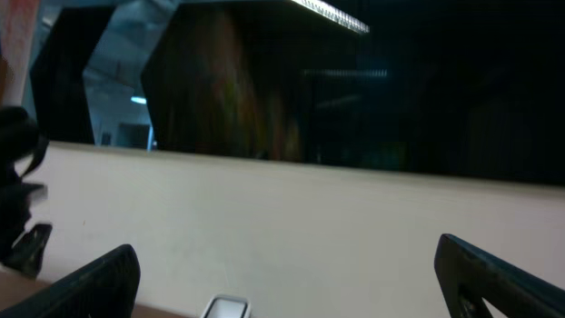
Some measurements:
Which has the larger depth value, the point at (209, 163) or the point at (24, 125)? The point at (209, 163).
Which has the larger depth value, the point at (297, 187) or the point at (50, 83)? The point at (50, 83).
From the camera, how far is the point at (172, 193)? 72.6 cm.
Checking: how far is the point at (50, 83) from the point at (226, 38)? 60.9 cm.
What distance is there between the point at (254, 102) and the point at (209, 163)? 18.6 cm.
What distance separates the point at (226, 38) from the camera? 75.8 cm.
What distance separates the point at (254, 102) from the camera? 72.6 cm.
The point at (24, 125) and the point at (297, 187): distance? 47.2 cm.
